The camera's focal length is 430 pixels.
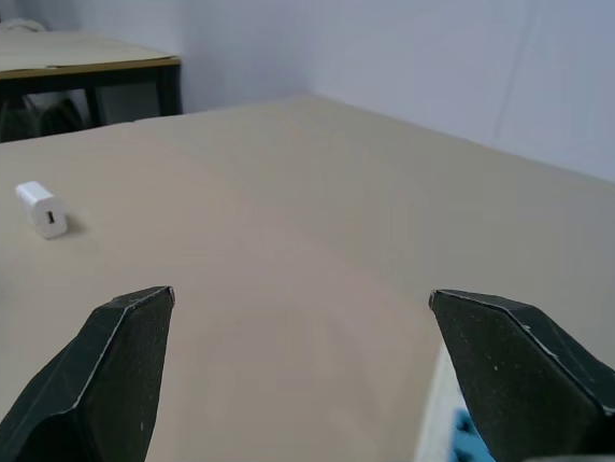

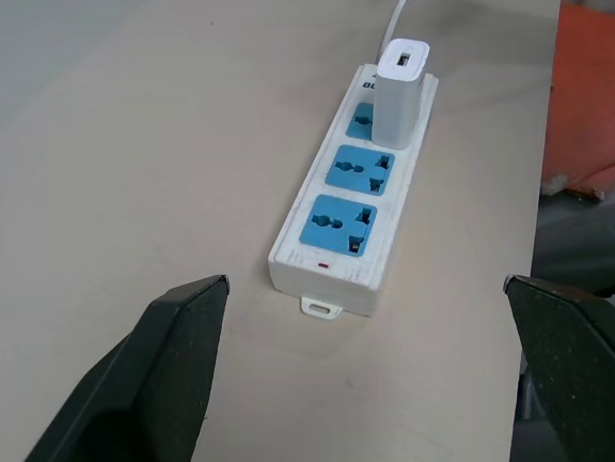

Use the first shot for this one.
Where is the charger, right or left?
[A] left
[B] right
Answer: [A] left
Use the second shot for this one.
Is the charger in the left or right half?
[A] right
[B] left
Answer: [A] right
